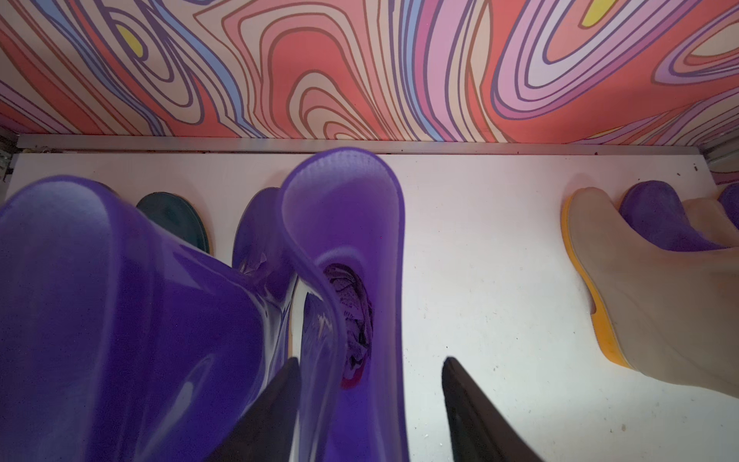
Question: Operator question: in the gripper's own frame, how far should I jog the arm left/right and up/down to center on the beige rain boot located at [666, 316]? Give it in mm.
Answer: 334 mm right, 129 mm down

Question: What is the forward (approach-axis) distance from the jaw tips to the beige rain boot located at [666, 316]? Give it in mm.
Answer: About 155 mm

